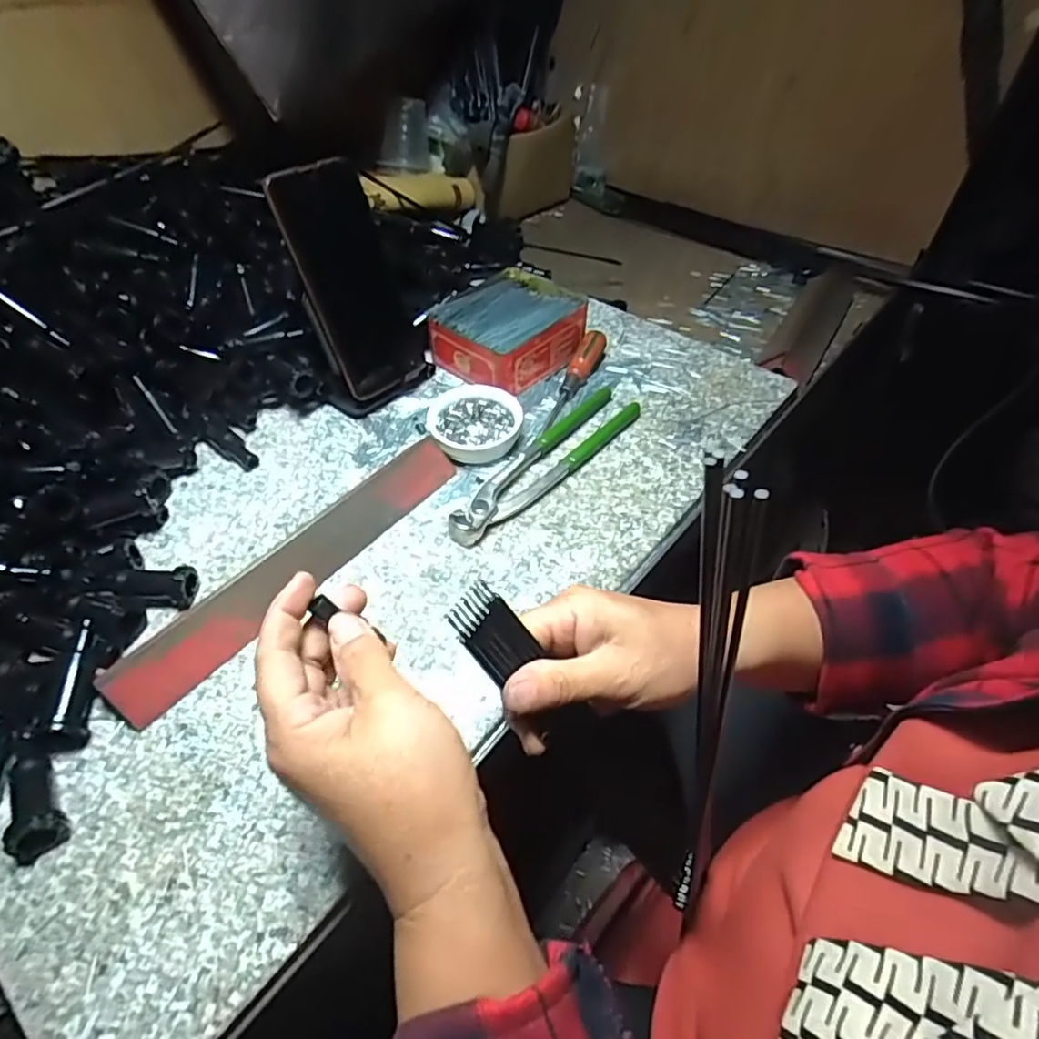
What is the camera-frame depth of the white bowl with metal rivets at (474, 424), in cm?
48.5
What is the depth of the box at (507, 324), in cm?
55.9
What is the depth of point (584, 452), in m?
0.465
